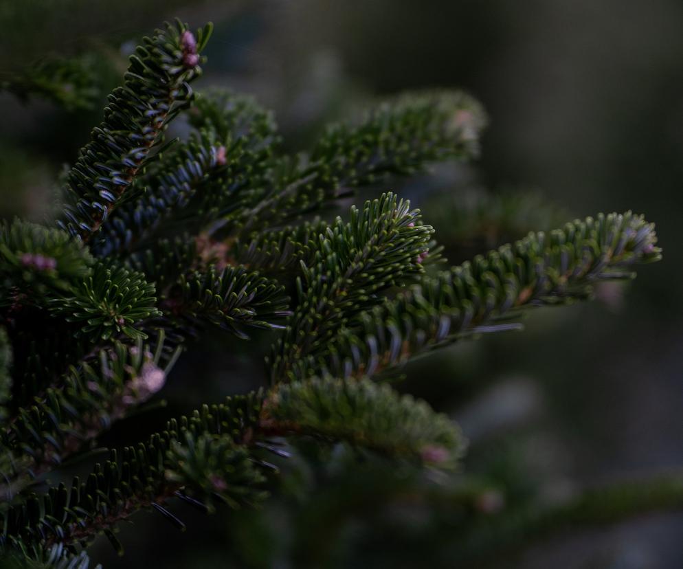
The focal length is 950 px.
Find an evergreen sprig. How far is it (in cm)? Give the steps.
Position in the image: (493, 292)
Edge pixels: (309, 366), (653, 226)
Size in the image = √((653 − 309)² + (366 − 226)²) = 371 px
Real size ≈ 11.0 cm
Distance = focal length × real size ÷ size in the image = 950 × 11.0 ÷ 371 = 28.2 cm
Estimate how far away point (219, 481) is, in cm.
24.6
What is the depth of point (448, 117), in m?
0.340
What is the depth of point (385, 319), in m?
0.281
